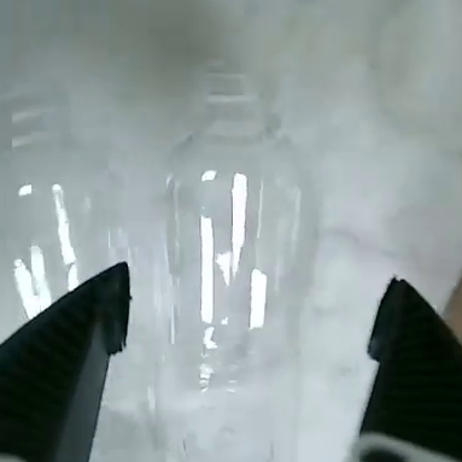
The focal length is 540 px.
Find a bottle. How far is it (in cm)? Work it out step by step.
Location: (240, 206)
Edges: (171, 281), (306, 289)
Size in pixels = √((306 − 171)² + (289 − 281)²) = 135 px
Physical size ≈ 4.3 cm
Distance = focal length × physical size ÷ size in pixels = 540 × 4.3 ÷ 135 = 17.2 cm
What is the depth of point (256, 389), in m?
0.181
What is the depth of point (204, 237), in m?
0.162
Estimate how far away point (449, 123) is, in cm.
15.8
